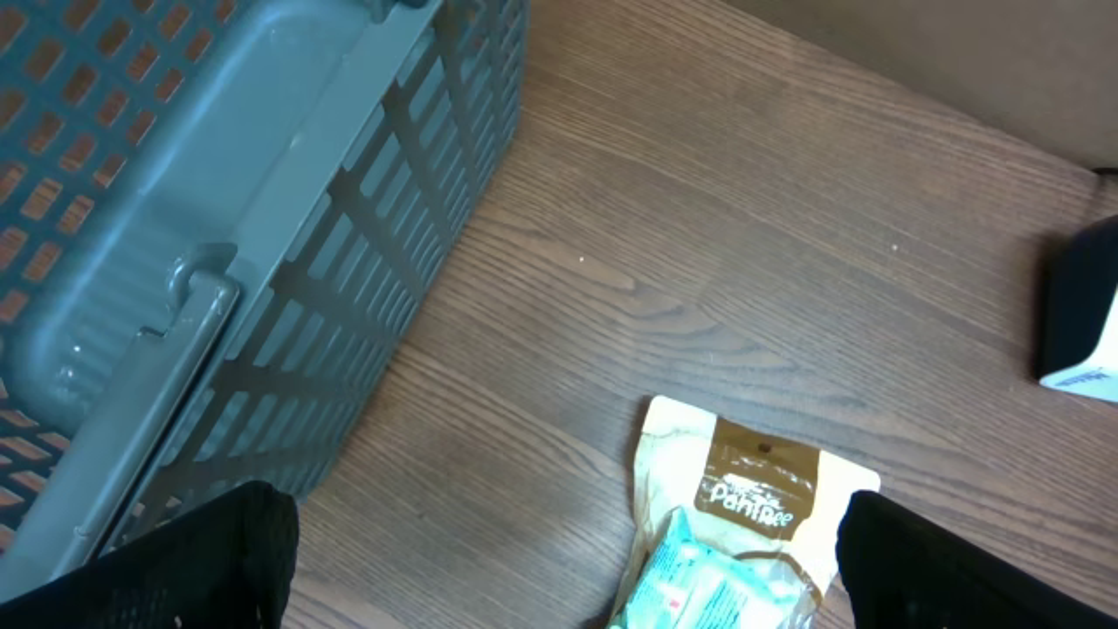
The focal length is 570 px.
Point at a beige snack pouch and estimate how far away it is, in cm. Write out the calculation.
Position in the image: (752, 490)
Edges: (634, 510), (831, 576)
Span in the image = √((831 − 634)² + (576 − 510)²) = 208 px
Actual span ≈ 12.8 cm
Distance from the camera = focal length × actual span ÷ span in the image = 570 × 12.8 ÷ 208 = 35.1 cm
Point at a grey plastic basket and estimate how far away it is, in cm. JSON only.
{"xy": [254, 145], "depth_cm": 42.7}
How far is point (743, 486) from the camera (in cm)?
35.6
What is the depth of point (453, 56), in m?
0.237
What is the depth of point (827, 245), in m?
0.430
